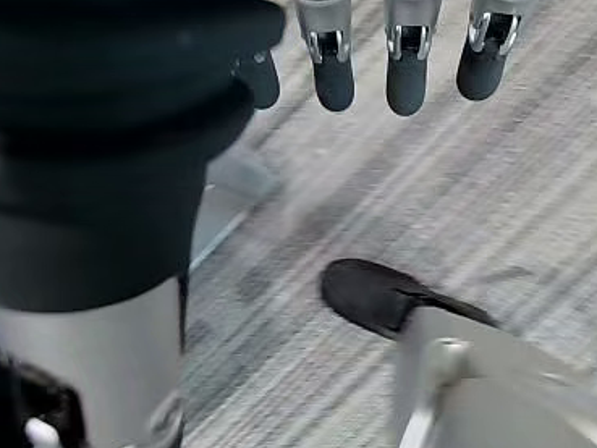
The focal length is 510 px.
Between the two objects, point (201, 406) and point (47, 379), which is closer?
point (47, 379)

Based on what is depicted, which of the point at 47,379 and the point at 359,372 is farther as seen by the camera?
the point at 359,372

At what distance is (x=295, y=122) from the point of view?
53.1 cm

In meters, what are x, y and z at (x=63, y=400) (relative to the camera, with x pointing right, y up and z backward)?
(-0.031, -0.024, -0.072)

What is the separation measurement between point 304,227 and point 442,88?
194 millimetres

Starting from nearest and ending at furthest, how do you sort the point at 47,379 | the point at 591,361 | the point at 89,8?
the point at 89,8, the point at 47,379, the point at 591,361

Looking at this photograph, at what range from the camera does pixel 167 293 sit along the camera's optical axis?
0.07 m

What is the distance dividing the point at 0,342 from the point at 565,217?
1.546 ft

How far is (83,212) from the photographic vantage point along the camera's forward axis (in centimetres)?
5.5

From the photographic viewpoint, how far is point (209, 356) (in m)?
0.54

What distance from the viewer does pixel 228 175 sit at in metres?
0.45

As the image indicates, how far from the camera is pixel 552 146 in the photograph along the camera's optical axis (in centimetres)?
45.4

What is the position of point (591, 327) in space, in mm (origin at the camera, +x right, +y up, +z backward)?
(265, -94, -434)

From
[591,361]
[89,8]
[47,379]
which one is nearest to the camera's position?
[89,8]

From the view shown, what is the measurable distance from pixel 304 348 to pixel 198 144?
1.506ft

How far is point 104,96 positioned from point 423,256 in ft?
1.48

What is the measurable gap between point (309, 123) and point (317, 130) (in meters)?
0.01

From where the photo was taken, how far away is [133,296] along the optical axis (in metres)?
0.07

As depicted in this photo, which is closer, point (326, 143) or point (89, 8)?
point (89, 8)

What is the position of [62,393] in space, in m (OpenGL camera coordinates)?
(-0.031, -0.022, -0.072)

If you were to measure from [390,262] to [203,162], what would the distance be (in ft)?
1.42

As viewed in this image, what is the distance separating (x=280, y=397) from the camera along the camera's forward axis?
20.00 inches

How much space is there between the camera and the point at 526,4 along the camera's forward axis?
124 millimetres
